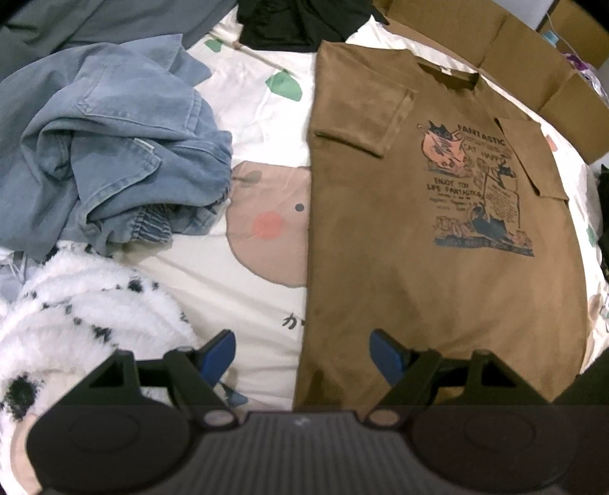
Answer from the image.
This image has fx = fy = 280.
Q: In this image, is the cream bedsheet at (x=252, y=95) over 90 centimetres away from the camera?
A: No
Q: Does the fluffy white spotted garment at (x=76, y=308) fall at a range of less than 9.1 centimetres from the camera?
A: No
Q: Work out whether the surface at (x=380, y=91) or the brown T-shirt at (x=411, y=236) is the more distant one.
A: surface at (x=380, y=91)
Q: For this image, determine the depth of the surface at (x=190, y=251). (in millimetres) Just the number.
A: 303
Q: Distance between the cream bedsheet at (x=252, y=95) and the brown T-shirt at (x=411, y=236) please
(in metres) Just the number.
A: 0.314
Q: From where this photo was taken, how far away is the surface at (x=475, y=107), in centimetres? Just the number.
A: 41.8
